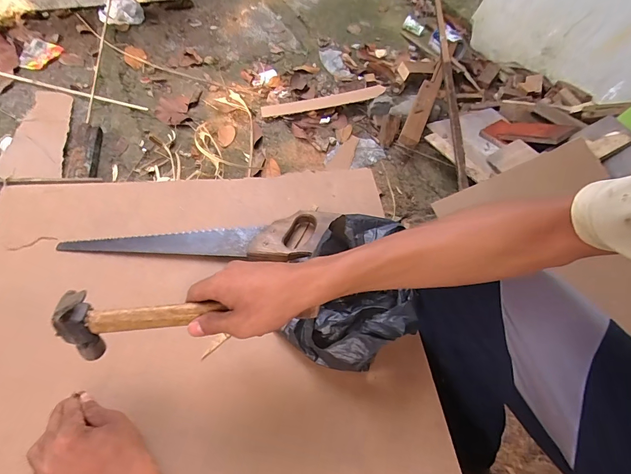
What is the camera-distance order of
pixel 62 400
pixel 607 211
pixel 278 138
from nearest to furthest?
1. pixel 607 211
2. pixel 62 400
3. pixel 278 138

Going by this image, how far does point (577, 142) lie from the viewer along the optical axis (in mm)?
1027

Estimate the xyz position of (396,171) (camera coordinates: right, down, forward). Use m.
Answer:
(0.268, -0.219, 1.193)

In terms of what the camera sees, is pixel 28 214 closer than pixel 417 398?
No

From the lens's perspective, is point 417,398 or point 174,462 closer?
point 174,462

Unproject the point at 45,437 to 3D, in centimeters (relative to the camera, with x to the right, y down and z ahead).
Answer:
(-27.4, 20.4, 36.4)

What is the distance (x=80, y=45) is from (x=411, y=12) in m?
1.71

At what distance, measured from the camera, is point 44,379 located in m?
0.43

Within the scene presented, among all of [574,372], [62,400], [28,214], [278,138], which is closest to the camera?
[574,372]

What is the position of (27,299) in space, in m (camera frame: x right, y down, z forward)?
(-0.399, 0.086, 0.496)

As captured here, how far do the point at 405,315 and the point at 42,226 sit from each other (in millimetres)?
561

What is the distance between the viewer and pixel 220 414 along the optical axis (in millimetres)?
425

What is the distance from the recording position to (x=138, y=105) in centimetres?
122.7

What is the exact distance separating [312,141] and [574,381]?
3.310ft

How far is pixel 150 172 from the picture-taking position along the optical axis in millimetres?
1062

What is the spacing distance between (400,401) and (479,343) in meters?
0.12

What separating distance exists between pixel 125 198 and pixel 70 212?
0.279ft

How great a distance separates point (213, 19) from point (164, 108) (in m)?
0.73

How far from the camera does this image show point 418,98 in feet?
4.15

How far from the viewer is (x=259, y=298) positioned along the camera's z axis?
0.32m

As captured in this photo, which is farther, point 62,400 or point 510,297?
point 62,400

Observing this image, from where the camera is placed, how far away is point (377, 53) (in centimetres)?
162.5

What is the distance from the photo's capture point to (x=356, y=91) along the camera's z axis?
1.35 m
